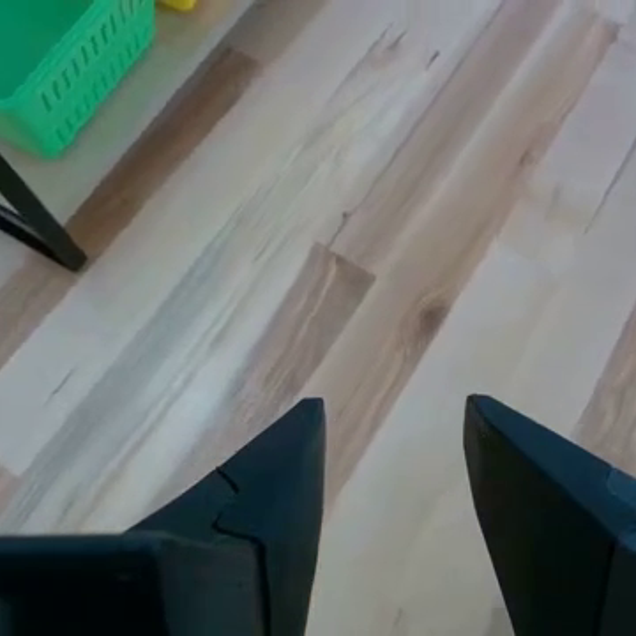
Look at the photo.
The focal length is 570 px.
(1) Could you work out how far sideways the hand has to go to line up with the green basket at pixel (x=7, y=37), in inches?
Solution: Left 7.8 in
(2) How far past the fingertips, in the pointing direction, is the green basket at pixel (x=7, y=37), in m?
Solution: 0.253 m
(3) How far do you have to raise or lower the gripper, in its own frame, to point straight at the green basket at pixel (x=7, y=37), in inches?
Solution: Up 3.8 in
